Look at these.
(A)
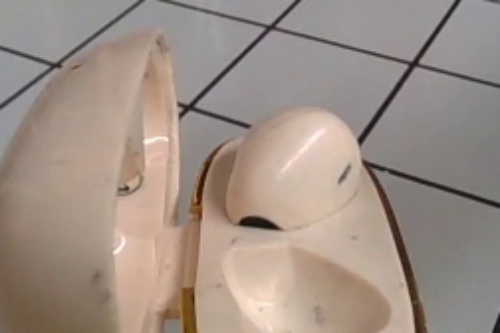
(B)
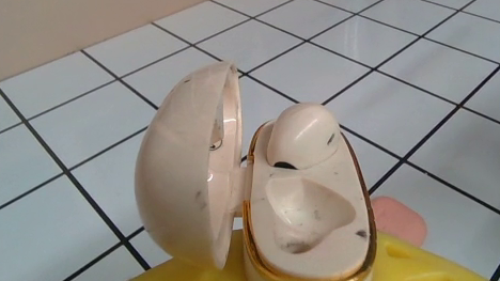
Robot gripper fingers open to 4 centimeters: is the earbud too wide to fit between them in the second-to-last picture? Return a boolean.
false
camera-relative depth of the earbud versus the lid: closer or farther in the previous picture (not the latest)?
farther
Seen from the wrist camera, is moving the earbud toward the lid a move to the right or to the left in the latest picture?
left
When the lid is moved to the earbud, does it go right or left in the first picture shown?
right
